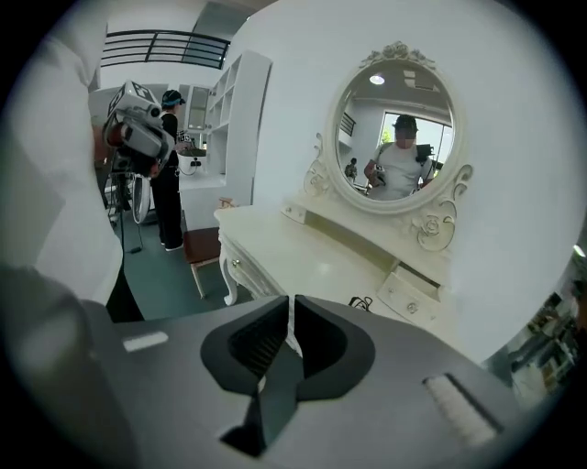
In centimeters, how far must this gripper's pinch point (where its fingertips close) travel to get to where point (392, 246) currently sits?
45.6

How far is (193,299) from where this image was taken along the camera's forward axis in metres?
0.92

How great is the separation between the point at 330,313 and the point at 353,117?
773 mm

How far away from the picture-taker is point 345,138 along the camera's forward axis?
0.56 metres

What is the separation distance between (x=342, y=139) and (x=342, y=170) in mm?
158

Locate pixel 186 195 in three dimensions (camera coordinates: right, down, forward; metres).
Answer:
(-0.823, -0.278, 0.892)

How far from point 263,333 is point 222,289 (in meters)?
1.25

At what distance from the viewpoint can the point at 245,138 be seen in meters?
0.98

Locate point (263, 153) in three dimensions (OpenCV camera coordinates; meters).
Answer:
(-0.247, -0.642, 1.035)

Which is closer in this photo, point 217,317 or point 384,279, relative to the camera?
point 217,317

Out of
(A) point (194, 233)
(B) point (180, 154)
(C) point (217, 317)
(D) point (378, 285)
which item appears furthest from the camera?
(B) point (180, 154)

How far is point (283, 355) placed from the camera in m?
0.77

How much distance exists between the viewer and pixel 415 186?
386mm

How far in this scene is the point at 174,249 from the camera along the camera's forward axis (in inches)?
50.92

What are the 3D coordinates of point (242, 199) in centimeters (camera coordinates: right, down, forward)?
(-47.9, -30.3, 123.2)

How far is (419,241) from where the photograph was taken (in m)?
0.39

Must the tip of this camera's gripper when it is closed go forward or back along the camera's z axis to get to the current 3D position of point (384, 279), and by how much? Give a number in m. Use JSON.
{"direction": "forward", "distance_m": 0.290}

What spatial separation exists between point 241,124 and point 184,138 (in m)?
0.62

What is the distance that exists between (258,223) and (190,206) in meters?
0.78

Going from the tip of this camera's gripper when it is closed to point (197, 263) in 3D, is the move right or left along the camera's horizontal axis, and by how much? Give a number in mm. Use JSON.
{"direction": "left", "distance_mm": 622}

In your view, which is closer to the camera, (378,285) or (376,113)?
(378,285)

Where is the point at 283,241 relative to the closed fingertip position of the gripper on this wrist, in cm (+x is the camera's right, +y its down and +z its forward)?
(-3.0, -1.7, 39.6)

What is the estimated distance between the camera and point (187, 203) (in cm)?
92.3

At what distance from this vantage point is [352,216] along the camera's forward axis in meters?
0.57

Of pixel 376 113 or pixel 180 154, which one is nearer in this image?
pixel 376 113

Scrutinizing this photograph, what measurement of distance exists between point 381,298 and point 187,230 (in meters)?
1.35

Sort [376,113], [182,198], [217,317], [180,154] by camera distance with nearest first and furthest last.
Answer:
[217,317], [376,113], [182,198], [180,154]
